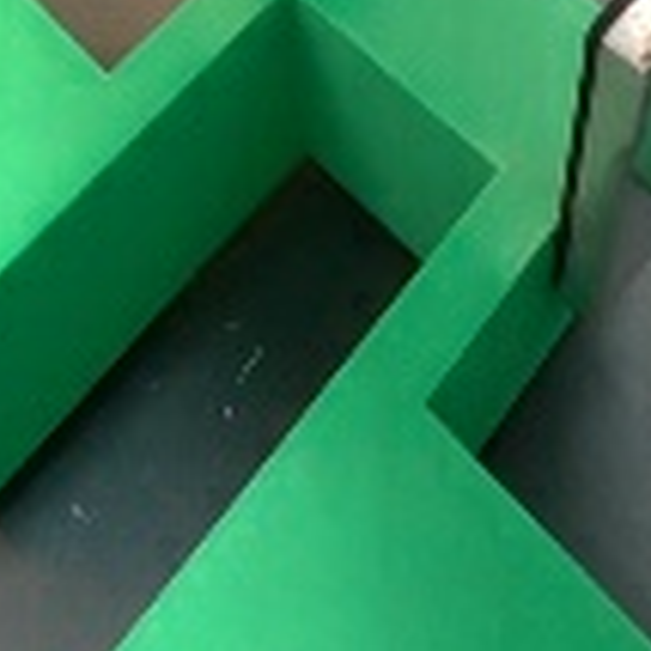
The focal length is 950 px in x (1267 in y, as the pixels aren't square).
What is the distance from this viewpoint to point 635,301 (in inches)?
6.22

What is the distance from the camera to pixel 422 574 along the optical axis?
11.8 cm

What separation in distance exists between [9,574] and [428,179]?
8.1 cm

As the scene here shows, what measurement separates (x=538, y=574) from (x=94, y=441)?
76 millimetres

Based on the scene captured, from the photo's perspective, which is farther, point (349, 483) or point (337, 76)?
point (337, 76)

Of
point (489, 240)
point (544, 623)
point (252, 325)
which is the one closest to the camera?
point (544, 623)

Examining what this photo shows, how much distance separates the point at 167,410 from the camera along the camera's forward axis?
0.517ft

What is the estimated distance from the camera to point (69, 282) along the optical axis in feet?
0.505

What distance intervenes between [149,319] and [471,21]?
0.066 meters

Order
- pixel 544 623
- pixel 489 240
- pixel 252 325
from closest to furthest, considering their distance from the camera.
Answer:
1. pixel 544 623
2. pixel 489 240
3. pixel 252 325

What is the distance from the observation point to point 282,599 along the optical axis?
0.118 meters

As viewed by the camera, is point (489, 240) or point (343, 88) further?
point (343, 88)

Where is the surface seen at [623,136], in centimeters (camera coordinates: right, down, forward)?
(3.8, -1.8, 11.9)

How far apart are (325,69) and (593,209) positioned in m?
0.056

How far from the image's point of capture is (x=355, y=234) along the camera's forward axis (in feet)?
0.552

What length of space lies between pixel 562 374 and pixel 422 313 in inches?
1.31

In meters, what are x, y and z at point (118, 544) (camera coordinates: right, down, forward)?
(-0.032, 0.025, 0.149)

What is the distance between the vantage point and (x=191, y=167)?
164 millimetres

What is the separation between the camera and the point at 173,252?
169 millimetres

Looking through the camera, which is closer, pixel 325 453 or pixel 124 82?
pixel 325 453

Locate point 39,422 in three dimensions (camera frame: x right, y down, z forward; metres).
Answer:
(-0.047, 0.012, 0.159)

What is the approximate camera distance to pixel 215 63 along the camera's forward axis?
0.516 ft

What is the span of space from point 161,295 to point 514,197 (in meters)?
0.062
